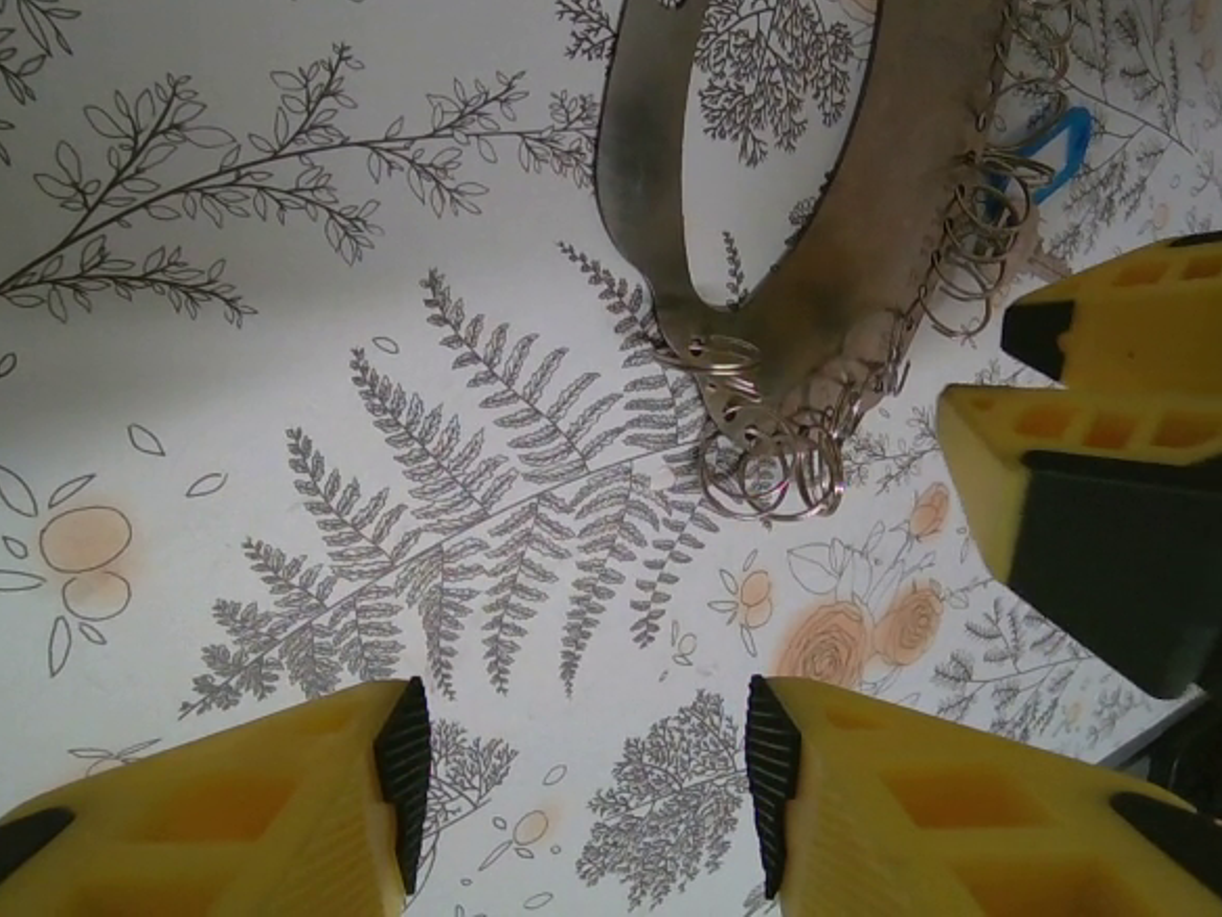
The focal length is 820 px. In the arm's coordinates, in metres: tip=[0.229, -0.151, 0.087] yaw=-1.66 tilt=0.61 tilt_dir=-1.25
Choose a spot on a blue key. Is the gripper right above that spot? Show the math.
Blue key: pixel (1045, 139)
Going straight down, the gripper lands at: (374, 526)
Offset right in the image ~ 0.202 m
Offset up in the image ~ 0.079 m
Image right, in the arm's axes = (cos(yaw), sin(yaw)) = (cos(-1.66), sin(-1.66)) = (-0.089, -0.996)
Image up, in the arm's axes = (-sin(yaw), cos(yaw)) = (0.996, -0.089)
Move = offset right * image right + offset up * image up = 0.202 * (-0.089, -0.996) + 0.079 * (0.996, -0.089) = (0.061, -0.208) m
New position = tip + move = (0.229, -0.151) + (0.061, -0.208) = (0.290, -0.359) m
Length of the move = sqrt(0.061**2 + (-0.208)**2) = 0.217 m
Lined up (within 0.02 m)? 0.217 >= 0.02, so no
